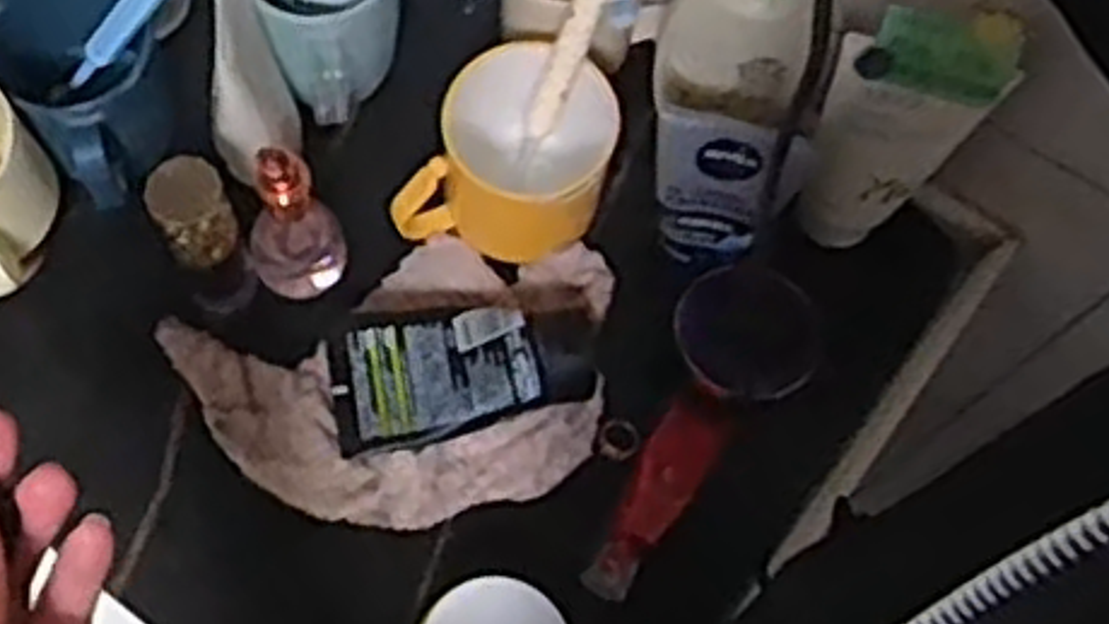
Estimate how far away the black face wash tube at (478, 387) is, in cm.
65.3
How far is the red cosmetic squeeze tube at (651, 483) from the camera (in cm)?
69.3
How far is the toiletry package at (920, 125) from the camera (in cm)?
65.3
